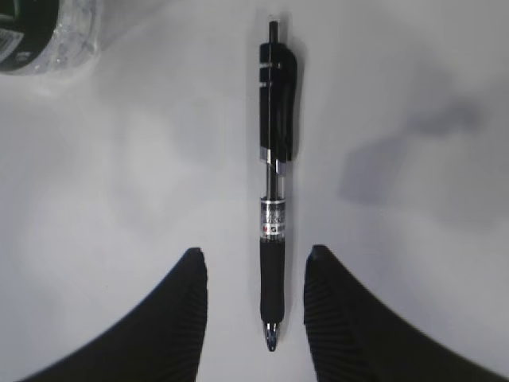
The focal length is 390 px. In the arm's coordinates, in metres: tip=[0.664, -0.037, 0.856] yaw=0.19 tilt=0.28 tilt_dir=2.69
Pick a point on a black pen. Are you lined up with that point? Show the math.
Black pen: at (273, 200)
Where the gripper would land: (278, 201)
Gap right in the picture ≈ -0.003 m
Gap up in the picture ≈ 0.001 m
Picture right, in the arm's axes = (cos(yaw), sin(yaw)) = (cos(0.19), sin(0.19)) = (0.982, 0.189)
Picture up, in the arm's axes = (-sin(yaw), cos(yaw)) = (-0.189, 0.982)
Move = gap right * picture right + gap up * picture up = -0.003 * (0.982, 0.189) + 0.001 * (-0.189, 0.982) = (-0.003, 0.000) m
New position = tip + move = (0.664, -0.037) + (-0.003, 0.000) = (0.661, -0.037) m
Length of the move = sqrt((-0.003)^2 + 0.000^2) = 0.003 m
Lined up (within 0.02 m)? 0.003 < 0.02, so yes
